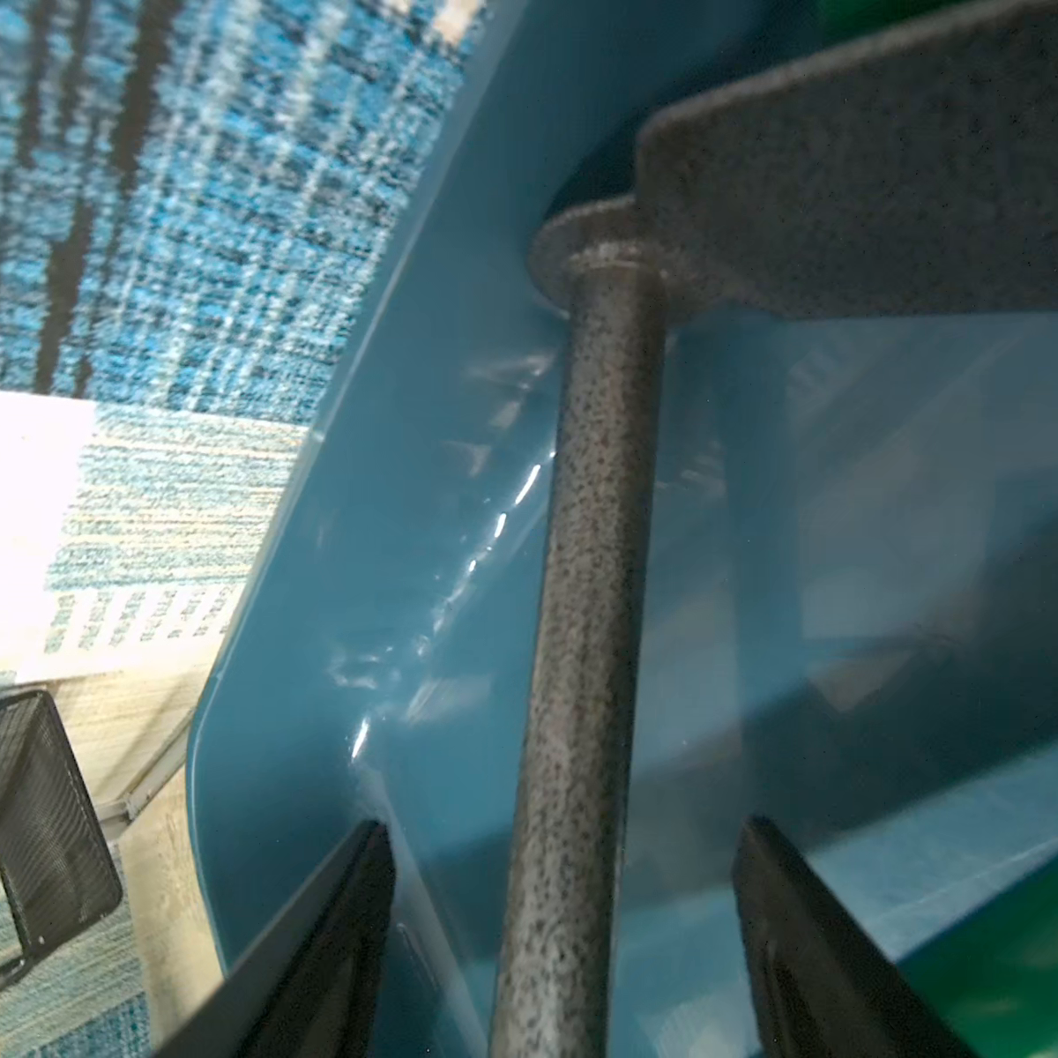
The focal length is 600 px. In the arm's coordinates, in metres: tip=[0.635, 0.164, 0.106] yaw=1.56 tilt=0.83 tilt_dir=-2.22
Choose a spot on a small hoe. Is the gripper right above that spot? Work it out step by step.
Small hoe: pixel (586, 596)
Spot straight below the gripper: (629, 822)
Offset right in the image ≈ -0.011 m
Offset up in the image ≈ 0.038 m
Image right, in the arm's axes = (cos(yaw), sin(yaw)) = (cos(1.56), sin(1.56)) = (0.011, 1.000)
Image up, in the arm's axes = (-sin(yaw), cos(yaw)) = (-1.000, 0.011)
Move = offset right × image right + offset up × image up = -0.011 × (0.011, 1.000) + 0.038 × (-1.000, 0.011) = (-0.038, -0.011) m
Target = tip + move = (0.635, 0.164) + (-0.038, -0.011) = (0.597, 0.153) m
Length of the move = √((-0.038)² + (-0.011)²) = 0.040 m
Lined up (within 0.02 m)? 0.040 ≥ 0.02, so no
